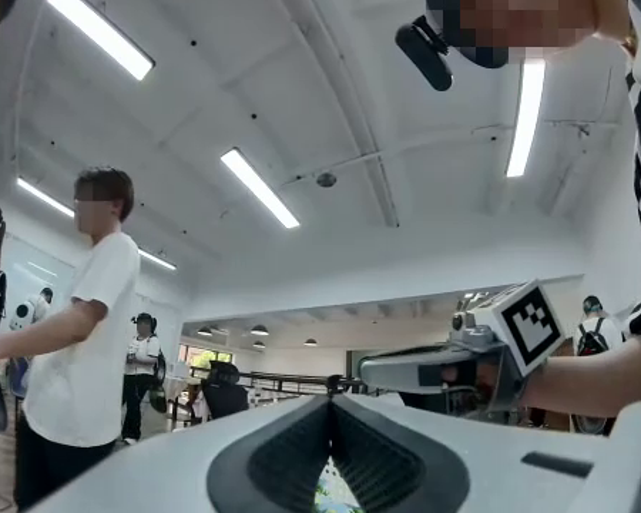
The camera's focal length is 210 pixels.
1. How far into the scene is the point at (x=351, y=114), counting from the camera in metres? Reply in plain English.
From the viewpoint of this photo, the point at (x=351, y=114) is 2.11m away.
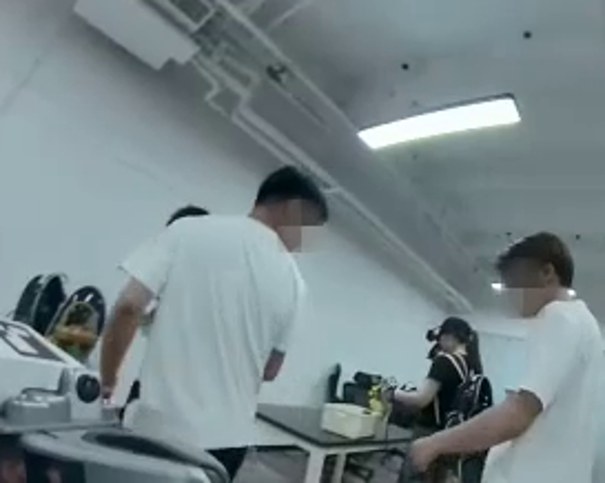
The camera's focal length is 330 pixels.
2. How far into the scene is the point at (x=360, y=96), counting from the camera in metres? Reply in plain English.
From the viewpoint of this photo, the point at (x=360, y=96) is 3.49m away.
